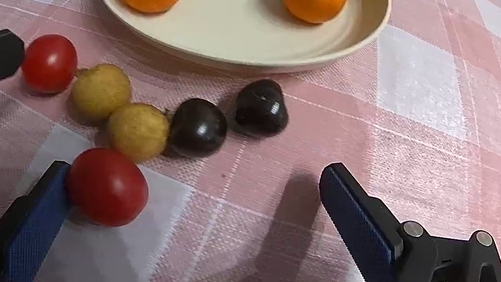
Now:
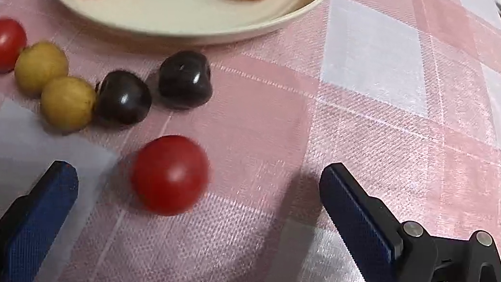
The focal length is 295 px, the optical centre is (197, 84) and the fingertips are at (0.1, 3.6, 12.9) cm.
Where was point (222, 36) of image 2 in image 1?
[294, 66]
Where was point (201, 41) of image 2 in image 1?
[274, 70]
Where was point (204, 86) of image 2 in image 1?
[282, 116]
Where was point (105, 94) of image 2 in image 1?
[182, 123]
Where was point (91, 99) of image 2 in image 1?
[166, 128]
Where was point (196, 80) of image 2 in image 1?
[275, 110]
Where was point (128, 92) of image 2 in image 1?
[206, 122]
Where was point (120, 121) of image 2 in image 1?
[194, 150]
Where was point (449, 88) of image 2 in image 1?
[482, 110]
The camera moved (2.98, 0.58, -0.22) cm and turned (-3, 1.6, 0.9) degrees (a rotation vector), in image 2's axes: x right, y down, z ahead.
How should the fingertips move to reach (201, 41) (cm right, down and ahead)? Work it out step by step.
Same point in image 1: (274, 70)
Lens distortion: small
Without the rotation = (274, 70) rotated by (3, -1.6, -0.9) degrees = (265, 53)
Disparity in x = 265 - 201 = 64 px
Pixels from centre = 265 - 197 = 68 px
Depth = (focal length * move right - pixels from centre * move ahead) / disparity = (295 * 2.98 - 68 * (-0.22)) / 64 = (879.1 - (-14.96)) / 64 = 894.06 / 64 = 14.0 cm
Right of the camera = (x - centre x) * depth / focal length = (201 - 197) * 14.0 / 295 = 0.2 cm
Down from the camera = (y - centre y) * depth / focal length = (41 - 84) * 14.0 / 295 = -2.0 cm
From the fingertips = (right, down, depth) - fingertips = (0.2, -2.0, 14.0) - (0.1, 3.6, 12.9) = (0.1, -5.6, 1.1) cm
Is that point where the fingertips would close? no
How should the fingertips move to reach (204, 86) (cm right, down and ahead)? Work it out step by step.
Same point in image 1: (282, 116)
Lens distortion: small
Without the rotation = (282, 116) rotated by (3, -1.6, -0.9) degrees = (273, 99)
Disparity in x = 273 - 204 = 69 px
Pixels from centre = 273 - 197 = 76 px
Depth = (focal length * move right - pixels from centre * move ahead) / disparity = (295 * 2.98 - 76 * (-0.22)) / 69 = (879.1 - (-16.72)) / 69 = 895.82 / 69 = 13.0 cm
Right of the camera = (x - centre x) * depth / focal length = (204 - 197) * 13.0 / 295 = 0.3 cm
Down from the camera = (y - centre y) * depth / focal length = (86 - 84) * 13.0 / 295 = 0.1 cm
From the fingertips = (right, down, depth) - fingertips = (0.3, 0.1, 13.0) - (0.1, 3.6, 12.9) = (0.2, -3.5, 0.1) cm
Is that point where the fingertips would close? no
